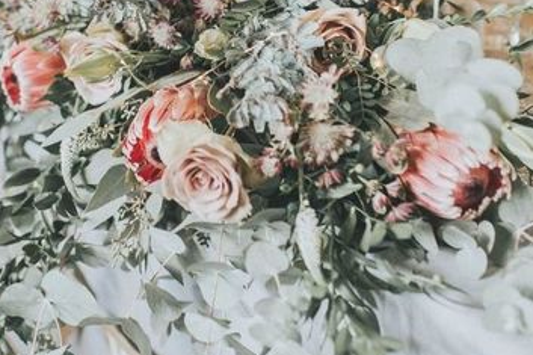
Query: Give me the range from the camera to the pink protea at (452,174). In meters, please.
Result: Close to 1.20 meters.
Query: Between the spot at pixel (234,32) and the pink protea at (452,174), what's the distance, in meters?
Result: Straight line: 0.23 meters.
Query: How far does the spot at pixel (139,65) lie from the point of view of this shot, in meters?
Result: Looks like 1.34 meters.
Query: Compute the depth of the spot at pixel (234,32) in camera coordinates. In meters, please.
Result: 1.32 meters or so.
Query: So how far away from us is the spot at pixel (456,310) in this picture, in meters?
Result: About 1.21 meters.
